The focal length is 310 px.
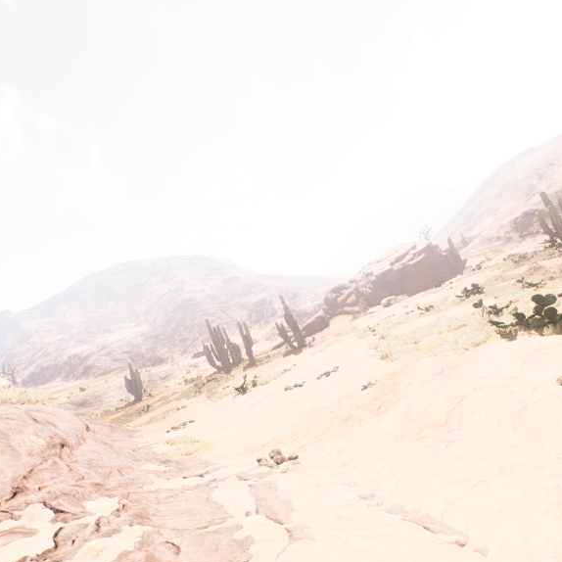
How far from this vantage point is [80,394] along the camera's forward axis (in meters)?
36.1

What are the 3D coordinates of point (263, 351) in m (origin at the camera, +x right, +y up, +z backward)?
(-1.68, -6.94, -29.99)

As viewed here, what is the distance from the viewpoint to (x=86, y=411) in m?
32.2

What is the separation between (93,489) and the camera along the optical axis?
2.61m

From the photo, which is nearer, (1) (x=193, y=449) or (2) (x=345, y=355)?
(1) (x=193, y=449)

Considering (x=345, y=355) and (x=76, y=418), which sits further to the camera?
(x=345, y=355)

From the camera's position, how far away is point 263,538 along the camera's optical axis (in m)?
1.84

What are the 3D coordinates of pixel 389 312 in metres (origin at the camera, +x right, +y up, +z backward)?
(6.75, -2.06, -19.69)

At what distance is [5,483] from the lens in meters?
2.28

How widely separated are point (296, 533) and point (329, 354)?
1128 cm

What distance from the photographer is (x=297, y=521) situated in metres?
2.11

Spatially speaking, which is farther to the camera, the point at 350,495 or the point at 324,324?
the point at 324,324

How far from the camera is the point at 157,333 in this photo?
6814cm

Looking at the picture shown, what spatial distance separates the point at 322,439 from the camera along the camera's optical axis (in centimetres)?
465

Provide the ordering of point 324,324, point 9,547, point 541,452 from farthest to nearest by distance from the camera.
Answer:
point 324,324
point 541,452
point 9,547

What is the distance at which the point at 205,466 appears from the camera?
4.02 metres

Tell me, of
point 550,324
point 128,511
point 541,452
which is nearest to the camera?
point 128,511

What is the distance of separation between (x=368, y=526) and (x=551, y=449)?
177 cm

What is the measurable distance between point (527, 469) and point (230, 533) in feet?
7.56

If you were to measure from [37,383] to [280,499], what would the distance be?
3019 inches

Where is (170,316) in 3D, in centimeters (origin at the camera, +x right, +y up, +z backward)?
(-2555, -853, -7186)

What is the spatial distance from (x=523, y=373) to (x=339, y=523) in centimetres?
358

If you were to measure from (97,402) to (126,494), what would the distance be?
38.9 m
